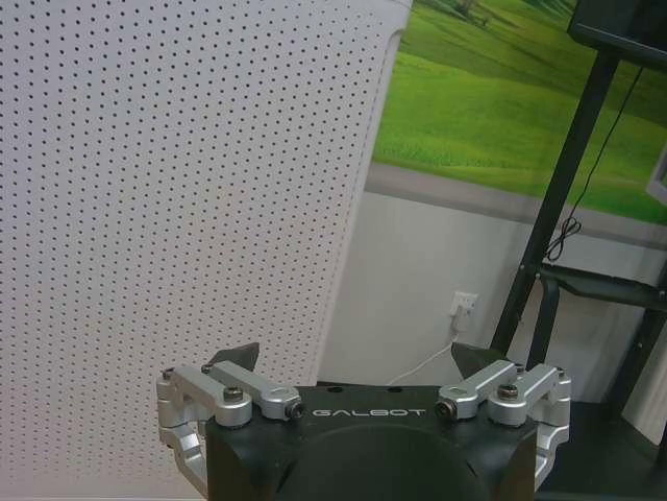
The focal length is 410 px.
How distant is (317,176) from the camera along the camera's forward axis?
63.8 centimetres

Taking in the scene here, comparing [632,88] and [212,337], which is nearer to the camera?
[212,337]

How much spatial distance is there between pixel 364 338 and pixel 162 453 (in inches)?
27.96

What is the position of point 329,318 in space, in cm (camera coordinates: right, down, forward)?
(-1.0, 11.2, 74.2)

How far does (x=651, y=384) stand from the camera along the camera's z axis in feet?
4.606

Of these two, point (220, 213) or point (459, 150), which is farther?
point (459, 150)

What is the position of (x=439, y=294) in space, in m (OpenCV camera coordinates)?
(0.331, 0.123, 1.310)

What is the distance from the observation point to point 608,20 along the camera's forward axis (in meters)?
0.889

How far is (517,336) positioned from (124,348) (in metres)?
1.239

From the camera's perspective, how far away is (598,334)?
1.487 meters

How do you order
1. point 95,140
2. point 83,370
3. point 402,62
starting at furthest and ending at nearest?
point 402,62 > point 83,370 > point 95,140

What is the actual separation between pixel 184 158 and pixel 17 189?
0.231m

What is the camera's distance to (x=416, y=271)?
4.166ft

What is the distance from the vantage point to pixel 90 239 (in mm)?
604

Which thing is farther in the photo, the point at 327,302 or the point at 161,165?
the point at 327,302

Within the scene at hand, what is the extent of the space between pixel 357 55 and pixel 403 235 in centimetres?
69.1

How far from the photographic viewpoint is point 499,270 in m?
1.323

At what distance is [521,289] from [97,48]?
1.156 metres

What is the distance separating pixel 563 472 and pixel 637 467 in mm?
296

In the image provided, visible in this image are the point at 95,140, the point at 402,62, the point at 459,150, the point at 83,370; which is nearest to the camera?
the point at 95,140

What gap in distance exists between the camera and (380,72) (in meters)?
0.612

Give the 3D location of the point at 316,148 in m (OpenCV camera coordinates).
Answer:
(-0.029, -0.163, 0.625)

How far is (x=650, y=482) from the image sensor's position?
3.836 ft
